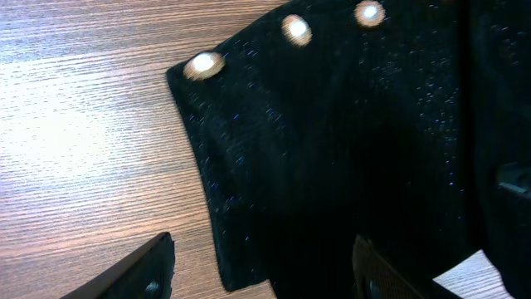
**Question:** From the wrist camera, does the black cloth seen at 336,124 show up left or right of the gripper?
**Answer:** right

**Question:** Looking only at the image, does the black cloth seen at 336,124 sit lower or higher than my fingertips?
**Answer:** higher

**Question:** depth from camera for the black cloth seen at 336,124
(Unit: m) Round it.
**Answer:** approx. 0.23 m

